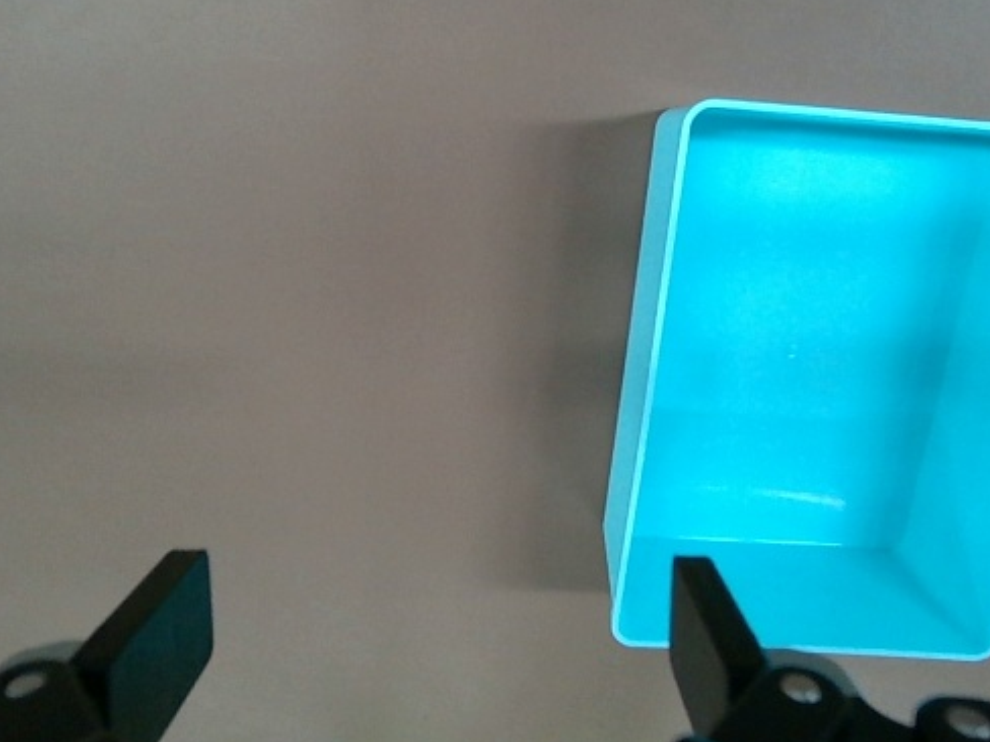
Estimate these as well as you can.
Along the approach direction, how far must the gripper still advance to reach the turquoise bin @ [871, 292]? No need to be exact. 14 in.
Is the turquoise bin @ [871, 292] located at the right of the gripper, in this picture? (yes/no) Yes.
